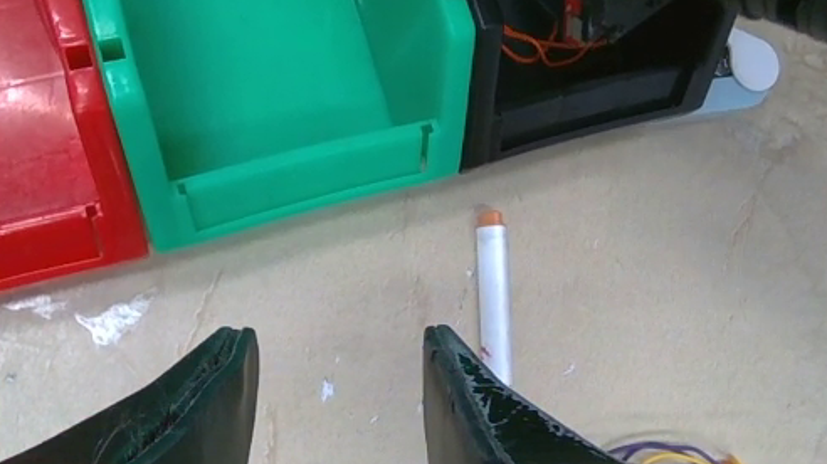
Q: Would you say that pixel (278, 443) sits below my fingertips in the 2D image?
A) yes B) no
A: A
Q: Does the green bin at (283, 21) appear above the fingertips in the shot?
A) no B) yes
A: B
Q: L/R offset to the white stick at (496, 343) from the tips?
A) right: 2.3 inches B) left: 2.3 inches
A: A
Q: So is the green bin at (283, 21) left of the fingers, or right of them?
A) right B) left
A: B
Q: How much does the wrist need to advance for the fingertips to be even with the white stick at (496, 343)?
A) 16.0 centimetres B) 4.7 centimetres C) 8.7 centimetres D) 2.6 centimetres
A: C
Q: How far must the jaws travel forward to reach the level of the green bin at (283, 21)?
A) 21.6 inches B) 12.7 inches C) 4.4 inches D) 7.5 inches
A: D
